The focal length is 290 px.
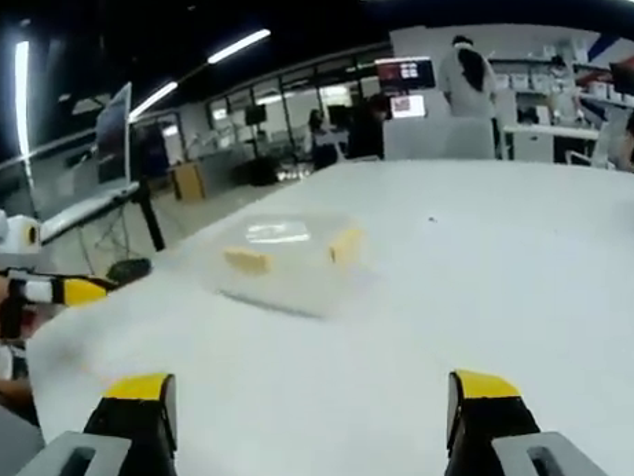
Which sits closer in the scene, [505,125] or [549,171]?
[549,171]

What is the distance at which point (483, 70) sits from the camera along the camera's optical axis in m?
1.89

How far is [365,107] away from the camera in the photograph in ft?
9.13

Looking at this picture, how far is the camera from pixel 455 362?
0.673ft

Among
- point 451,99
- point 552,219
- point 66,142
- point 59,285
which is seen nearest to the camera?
point 59,285

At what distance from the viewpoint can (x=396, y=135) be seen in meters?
1.09

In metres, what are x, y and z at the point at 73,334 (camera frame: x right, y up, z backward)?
(-0.369, -0.149, -0.310)

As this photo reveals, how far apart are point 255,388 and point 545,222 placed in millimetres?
499

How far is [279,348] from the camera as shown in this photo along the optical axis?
0.862 feet

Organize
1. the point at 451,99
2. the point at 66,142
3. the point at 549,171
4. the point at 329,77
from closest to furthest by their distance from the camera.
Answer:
the point at 549,171
the point at 451,99
the point at 66,142
the point at 329,77

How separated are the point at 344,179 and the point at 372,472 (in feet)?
2.69

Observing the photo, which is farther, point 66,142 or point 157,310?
point 66,142

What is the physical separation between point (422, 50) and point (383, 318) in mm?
5006

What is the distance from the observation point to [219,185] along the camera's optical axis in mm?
4569

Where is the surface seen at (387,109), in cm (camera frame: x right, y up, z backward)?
(72.9, 132.4, -274.2)

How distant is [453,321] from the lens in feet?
0.82

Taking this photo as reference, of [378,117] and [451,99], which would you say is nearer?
[451,99]

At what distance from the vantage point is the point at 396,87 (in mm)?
3054

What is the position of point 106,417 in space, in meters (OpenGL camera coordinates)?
(-0.064, -0.055, -0.059)

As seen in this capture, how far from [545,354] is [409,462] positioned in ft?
0.49

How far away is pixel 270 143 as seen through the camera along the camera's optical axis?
15.276 ft

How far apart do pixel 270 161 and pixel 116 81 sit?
9.878 feet

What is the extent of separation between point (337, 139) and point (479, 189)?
2991mm
